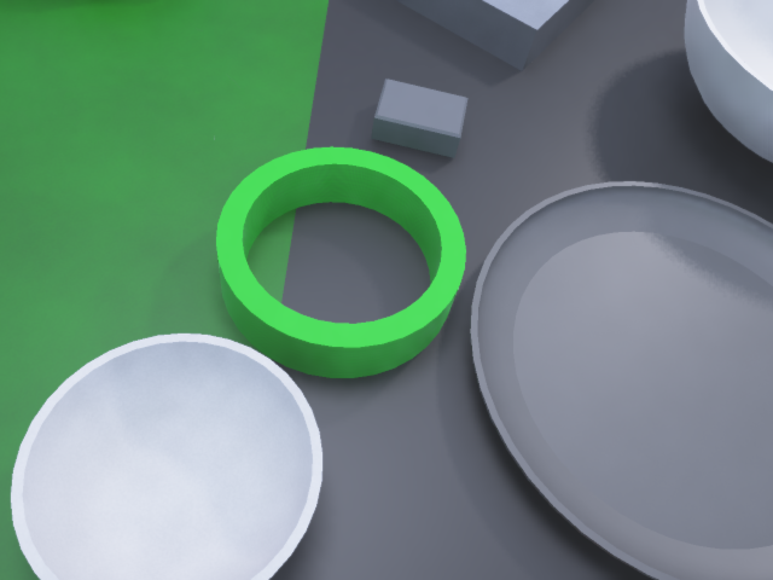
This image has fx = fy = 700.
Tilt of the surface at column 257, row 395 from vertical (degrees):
30 degrees
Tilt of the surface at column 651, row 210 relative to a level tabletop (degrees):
25 degrees
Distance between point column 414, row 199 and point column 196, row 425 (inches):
5 inches
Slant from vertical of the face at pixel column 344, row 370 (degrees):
0 degrees
